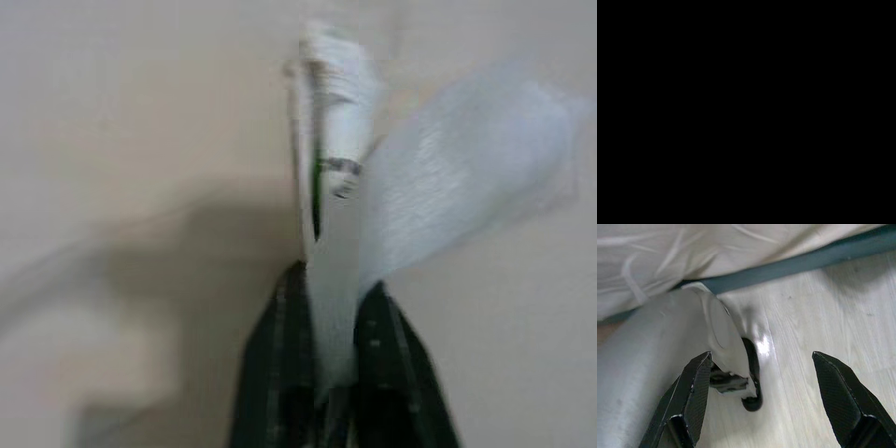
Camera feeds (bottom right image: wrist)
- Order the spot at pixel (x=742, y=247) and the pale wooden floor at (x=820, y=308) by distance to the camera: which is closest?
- The nearer one is the spot at pixel (x=742, y=247).
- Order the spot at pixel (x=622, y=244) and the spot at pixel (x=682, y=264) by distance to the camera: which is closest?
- The nearer one is the spot at pixel (x=622, y=244).
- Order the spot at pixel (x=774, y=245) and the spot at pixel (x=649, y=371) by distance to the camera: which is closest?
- The nearer one is the spot at pixel (x=649, y=371).
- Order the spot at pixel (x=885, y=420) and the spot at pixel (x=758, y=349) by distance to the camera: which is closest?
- The nearer one is the spot at pixel (x=885, y=420).
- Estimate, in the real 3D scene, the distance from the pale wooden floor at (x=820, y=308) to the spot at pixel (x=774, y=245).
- About 0.334m.
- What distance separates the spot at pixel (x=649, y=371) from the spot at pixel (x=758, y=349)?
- They're about 0.442m apart.
